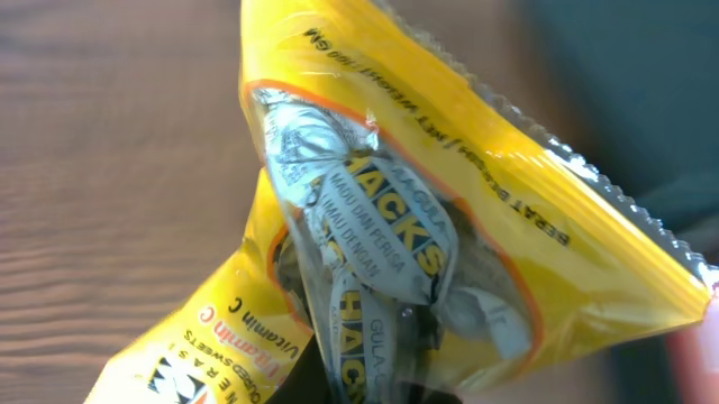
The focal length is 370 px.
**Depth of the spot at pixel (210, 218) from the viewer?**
23.9 cm

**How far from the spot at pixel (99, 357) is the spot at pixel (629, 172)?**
35.3 cm

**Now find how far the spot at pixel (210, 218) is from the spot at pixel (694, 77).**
33.3 cm

